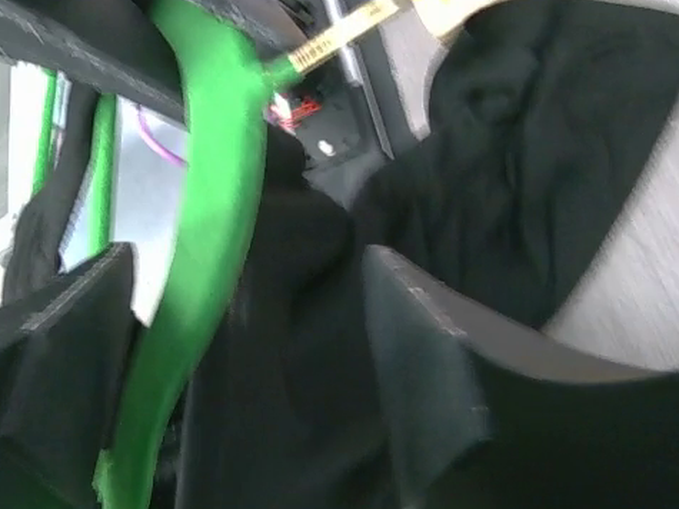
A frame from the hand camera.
Input: In the approach direction, what's the distance between the fingertips and the black cloth seen at [556, 90]?
Output: 23.9 centimetres
Input: Check whether the black cloth seen at [556, 90] lies right of the TCP.
Output: Yep
